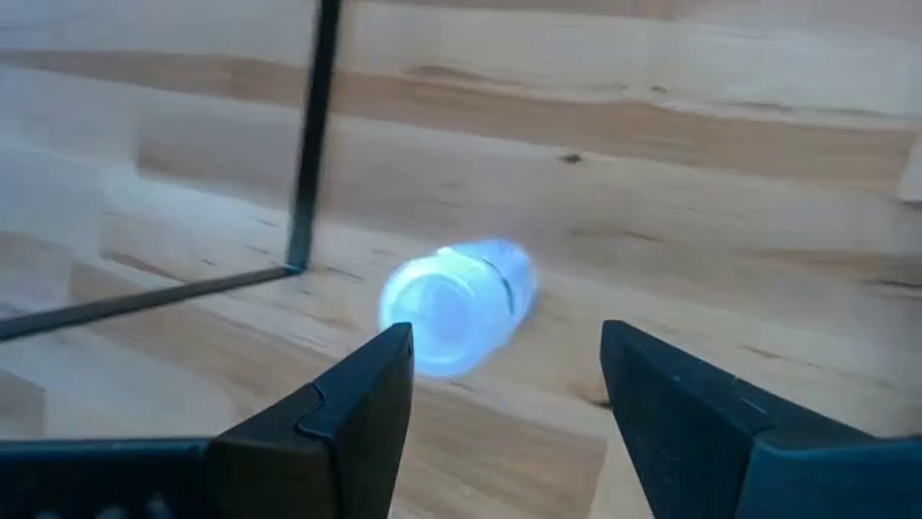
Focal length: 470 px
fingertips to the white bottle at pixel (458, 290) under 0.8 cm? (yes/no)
no
